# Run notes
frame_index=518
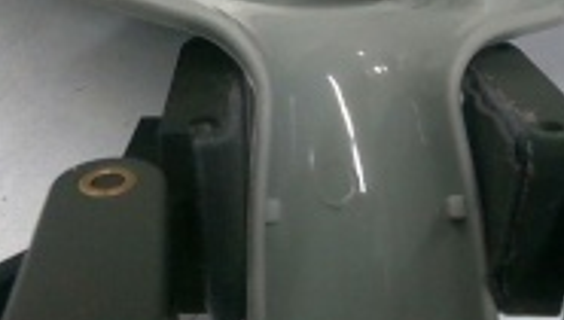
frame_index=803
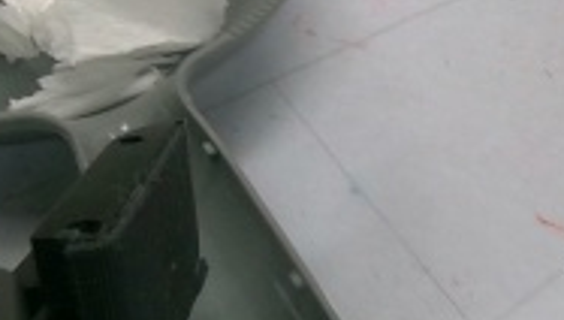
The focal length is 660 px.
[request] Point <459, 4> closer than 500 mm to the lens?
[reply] yes
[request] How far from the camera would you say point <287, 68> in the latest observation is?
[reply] 196 mm
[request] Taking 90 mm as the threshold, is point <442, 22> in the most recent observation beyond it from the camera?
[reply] yes
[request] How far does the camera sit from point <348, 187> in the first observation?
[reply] 89 mm
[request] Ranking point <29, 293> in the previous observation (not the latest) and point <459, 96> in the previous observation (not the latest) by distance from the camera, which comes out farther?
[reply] point <459, 96> in the previous observation (not the latest)
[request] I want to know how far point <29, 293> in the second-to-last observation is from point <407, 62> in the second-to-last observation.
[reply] 62 mm
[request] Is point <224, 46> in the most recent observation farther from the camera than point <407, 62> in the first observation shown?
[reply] yes
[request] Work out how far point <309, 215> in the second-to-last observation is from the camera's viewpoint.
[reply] 87 mm
